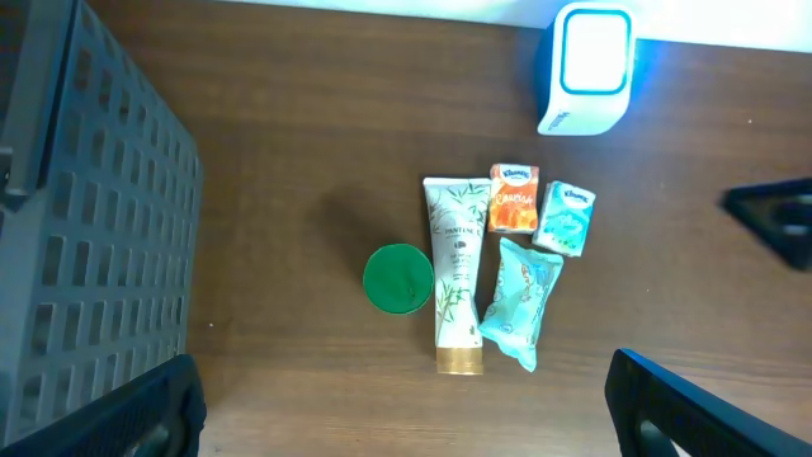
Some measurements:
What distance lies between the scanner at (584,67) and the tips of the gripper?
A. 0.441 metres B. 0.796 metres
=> A.
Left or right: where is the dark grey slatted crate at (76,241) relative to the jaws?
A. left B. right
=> A.
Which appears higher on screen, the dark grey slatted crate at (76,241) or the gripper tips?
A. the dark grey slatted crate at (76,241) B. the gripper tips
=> A.
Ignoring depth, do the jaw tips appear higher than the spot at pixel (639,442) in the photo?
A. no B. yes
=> B.
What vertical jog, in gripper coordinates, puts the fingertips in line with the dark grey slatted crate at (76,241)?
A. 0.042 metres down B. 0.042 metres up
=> A.
